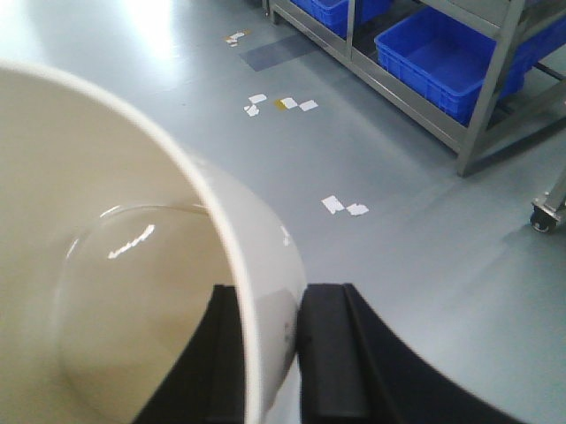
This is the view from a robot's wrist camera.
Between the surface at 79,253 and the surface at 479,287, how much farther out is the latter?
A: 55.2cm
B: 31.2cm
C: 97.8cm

C: 97.8cm

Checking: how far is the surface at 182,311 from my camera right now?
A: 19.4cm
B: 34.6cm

A: 19.4cm

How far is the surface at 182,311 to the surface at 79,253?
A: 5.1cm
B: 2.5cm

A: 5.1cm

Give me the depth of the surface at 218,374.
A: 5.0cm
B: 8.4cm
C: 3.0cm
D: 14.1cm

B: 8.4cm

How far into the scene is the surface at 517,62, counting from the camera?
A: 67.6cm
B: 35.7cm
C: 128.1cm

C: 128.1cm

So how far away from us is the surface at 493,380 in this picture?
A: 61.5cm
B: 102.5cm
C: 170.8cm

B: 102.5cm

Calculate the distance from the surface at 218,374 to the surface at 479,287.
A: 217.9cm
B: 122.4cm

B: 122.4cm

